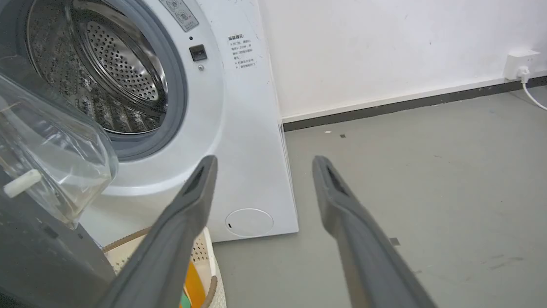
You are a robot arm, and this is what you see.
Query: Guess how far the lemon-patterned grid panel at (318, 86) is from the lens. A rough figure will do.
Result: I can't find the lemon-patterned grid panel in this picture.
